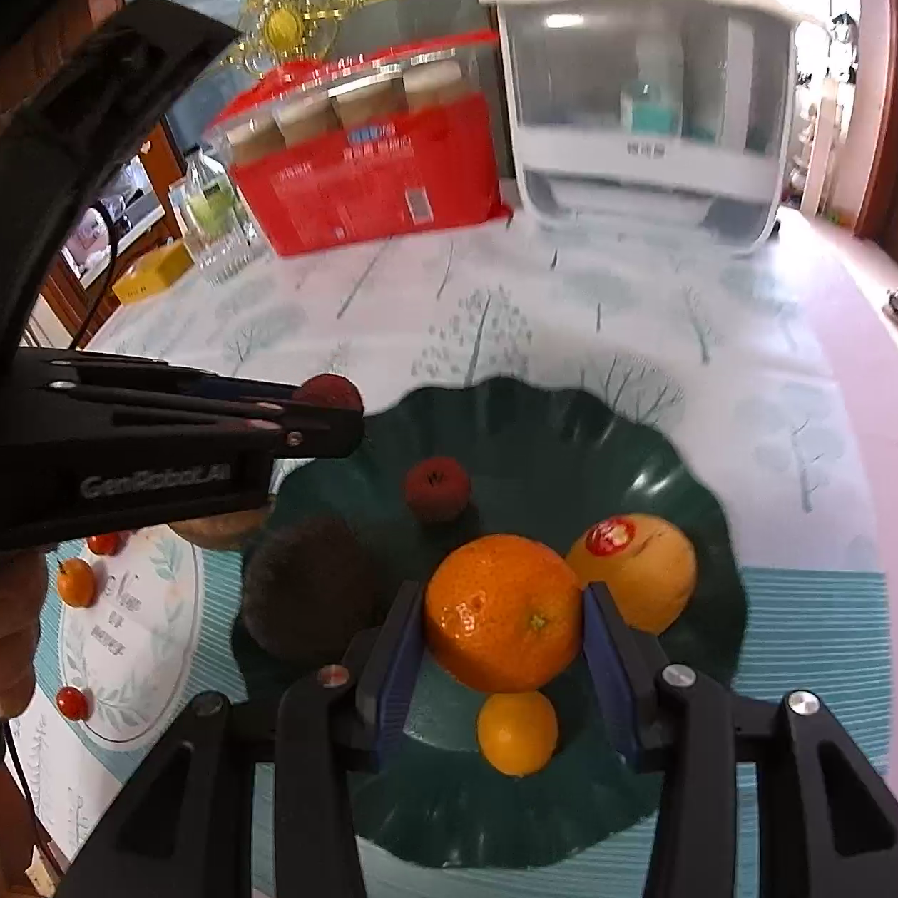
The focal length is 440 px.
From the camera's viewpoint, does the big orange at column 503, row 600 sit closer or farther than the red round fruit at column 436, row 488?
closer
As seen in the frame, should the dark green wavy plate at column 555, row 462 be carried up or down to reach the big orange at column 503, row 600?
down
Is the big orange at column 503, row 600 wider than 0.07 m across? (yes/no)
no
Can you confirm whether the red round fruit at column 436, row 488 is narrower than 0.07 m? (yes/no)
yes
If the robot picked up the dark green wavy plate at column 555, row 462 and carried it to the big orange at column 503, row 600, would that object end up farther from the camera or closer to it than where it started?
closer
